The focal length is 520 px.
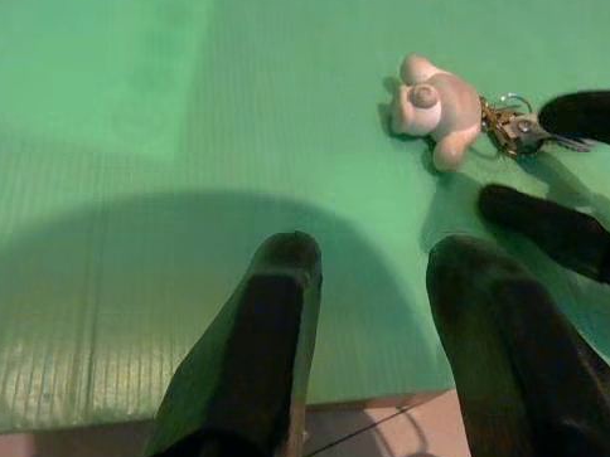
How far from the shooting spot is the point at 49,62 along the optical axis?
0.197 m

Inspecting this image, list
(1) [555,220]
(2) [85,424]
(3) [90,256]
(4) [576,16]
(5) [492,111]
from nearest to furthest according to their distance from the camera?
(2) [85,424], (3) [90,256], (1) [555,220], (5) [492,111], (4) [576,16]

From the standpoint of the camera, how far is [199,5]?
23.5 centimetres

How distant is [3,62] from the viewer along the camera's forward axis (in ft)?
0.629

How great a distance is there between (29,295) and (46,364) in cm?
2.1

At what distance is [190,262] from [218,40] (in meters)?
0.109

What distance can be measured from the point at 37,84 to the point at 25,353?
0.099 metres

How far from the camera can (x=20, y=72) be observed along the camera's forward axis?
191 mm

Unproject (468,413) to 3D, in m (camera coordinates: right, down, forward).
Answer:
(0.027, 0.030, 0.083)

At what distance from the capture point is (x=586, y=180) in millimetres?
241

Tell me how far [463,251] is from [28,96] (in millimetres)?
167

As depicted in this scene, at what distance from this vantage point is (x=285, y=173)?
0.198 meters

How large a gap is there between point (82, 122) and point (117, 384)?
0.095m

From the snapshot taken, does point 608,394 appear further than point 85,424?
No

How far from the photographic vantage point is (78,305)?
0.156m

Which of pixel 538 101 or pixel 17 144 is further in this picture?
pixel 538 101

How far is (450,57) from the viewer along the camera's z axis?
0.867ft

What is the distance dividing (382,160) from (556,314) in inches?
5.88

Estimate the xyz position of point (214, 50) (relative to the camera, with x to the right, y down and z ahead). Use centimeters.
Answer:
(-3.9, -7.7, 22.2)

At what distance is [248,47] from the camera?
0.229 meters

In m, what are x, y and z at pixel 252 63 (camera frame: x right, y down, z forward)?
(-0.023, -0.072, 0.225)

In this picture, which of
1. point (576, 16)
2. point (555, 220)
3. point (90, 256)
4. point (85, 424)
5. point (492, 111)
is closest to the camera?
point (85, 424)

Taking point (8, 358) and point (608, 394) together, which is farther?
point (8, 358)
